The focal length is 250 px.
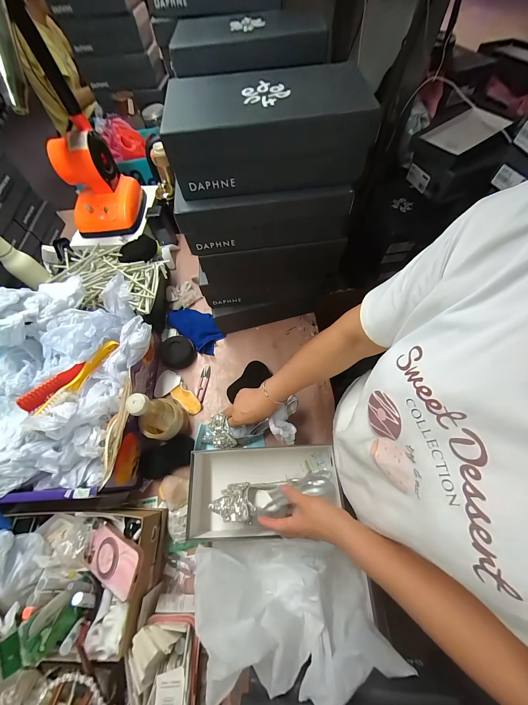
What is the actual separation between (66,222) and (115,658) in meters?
1.24

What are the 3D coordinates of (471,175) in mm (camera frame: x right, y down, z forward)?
(626, -535, 757)

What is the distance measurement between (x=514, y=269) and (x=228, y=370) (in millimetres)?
583

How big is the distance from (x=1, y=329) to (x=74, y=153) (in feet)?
1.56

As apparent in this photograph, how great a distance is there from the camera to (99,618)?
40.7cm

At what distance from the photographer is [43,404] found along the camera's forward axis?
48.9 centimetres

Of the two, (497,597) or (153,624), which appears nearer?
(497,597)

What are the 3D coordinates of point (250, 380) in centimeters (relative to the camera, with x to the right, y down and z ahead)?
(-3.5, 7.3, 64.6)

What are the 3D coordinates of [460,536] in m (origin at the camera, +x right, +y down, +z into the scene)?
(0.156, 0.146, 0.199)

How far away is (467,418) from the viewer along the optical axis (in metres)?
0.20

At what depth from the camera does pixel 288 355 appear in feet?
2.32

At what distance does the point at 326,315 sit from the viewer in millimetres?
1175

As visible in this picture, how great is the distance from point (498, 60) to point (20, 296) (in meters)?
1.69

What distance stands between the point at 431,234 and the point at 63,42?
6.058 ft

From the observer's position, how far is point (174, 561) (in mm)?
510

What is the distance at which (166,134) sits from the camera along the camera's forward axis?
332 mm

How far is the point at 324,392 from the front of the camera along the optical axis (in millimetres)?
637

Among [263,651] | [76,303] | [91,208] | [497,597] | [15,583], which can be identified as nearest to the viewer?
[497,597]

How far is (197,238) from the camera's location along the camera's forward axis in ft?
1.48

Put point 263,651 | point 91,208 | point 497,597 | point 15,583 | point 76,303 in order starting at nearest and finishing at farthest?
point 497,597
point 263,651
point 15,583
point 76,303
point 91,208

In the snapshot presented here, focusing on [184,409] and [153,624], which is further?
[184,409]

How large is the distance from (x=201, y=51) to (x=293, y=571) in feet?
3.19

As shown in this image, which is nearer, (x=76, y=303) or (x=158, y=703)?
(x=158, y=703)
